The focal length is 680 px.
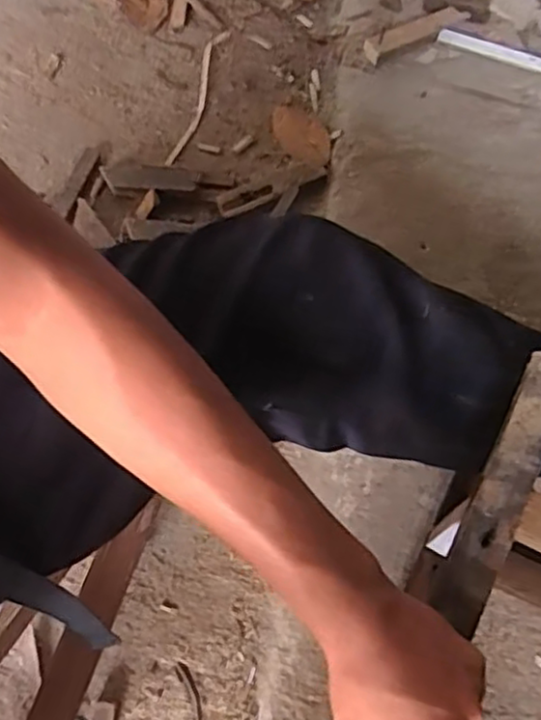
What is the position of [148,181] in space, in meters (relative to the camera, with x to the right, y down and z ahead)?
(-0.143, -0.209, 0.811)

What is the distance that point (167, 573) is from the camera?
66.8cm

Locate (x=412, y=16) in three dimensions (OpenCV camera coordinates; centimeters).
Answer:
(18.7, -44.8, 89.3)

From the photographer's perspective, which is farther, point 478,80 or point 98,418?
point 478,80

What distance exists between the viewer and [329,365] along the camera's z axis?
486 millimetres

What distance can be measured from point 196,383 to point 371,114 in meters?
0.598

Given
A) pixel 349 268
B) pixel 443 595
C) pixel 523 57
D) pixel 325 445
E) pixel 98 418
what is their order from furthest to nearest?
pixel 523 57
pixel 325 445
pixel 349 268
pixel 443 595
pixel 98 418

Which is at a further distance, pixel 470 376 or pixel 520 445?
pixel 470 376

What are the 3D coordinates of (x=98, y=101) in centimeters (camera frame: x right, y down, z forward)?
(-22.1, -33.1, 88.9)

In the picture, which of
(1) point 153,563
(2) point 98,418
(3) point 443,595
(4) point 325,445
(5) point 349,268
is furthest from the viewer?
(1) point 153,563

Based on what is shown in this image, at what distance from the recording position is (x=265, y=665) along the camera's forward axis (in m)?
0.620

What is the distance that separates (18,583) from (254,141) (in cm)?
61.7

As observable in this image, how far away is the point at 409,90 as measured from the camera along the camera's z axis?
0.844 m

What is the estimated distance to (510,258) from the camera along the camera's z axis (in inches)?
29.38

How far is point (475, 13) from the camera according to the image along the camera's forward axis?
34.16 inches

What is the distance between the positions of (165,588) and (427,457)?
0.292m

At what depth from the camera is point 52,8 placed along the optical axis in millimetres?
950

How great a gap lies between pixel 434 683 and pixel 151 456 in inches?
7.57

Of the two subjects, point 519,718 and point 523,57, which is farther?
point 523,57

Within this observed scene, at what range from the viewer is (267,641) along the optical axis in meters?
0.630

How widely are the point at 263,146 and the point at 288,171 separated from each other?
2.30 inches

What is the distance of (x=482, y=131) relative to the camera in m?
0.823

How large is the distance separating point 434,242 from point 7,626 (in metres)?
0.566
